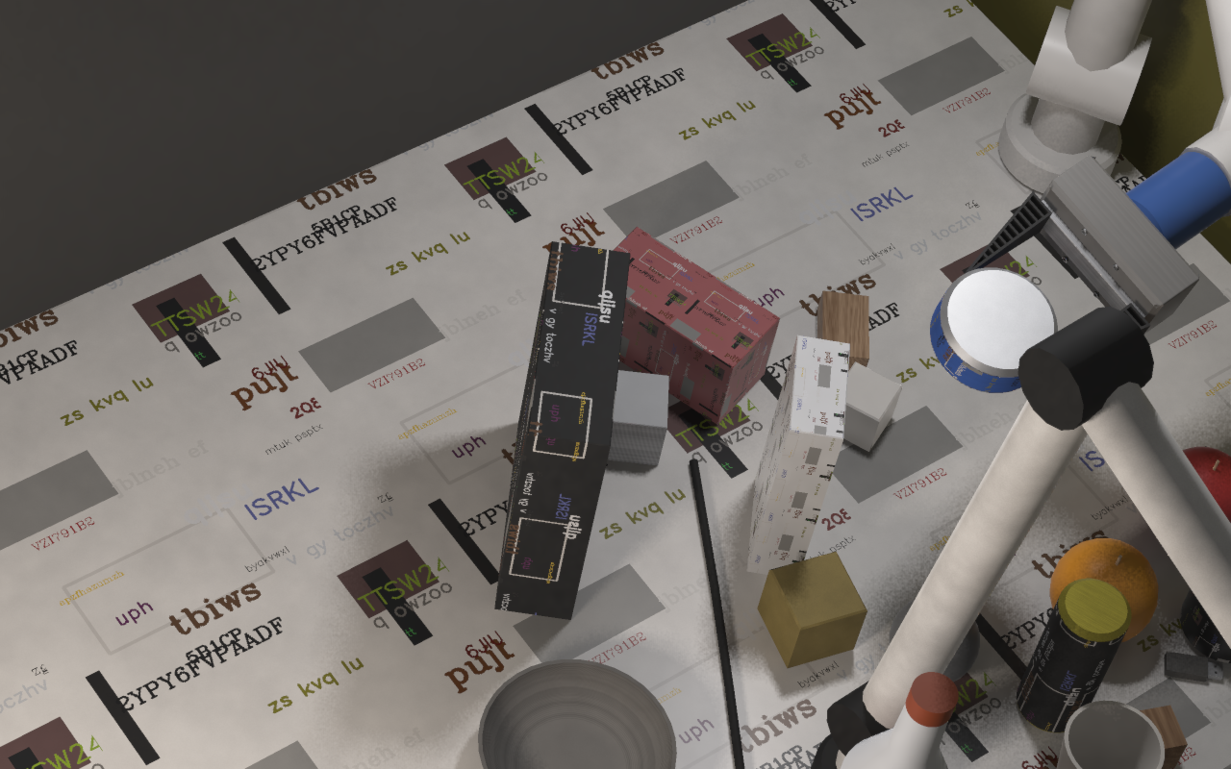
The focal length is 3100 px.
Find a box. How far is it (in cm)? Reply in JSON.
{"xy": [799, 454], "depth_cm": 220.7}
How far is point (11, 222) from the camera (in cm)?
228.0
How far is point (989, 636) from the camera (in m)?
2.324
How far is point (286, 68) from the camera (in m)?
2.350
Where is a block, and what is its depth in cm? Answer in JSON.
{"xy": [640, 417], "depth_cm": 234.1}
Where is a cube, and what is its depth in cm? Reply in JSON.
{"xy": [868, 406], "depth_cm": 238.7}
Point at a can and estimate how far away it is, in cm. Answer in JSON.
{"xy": [1073, 653], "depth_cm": 219.3}
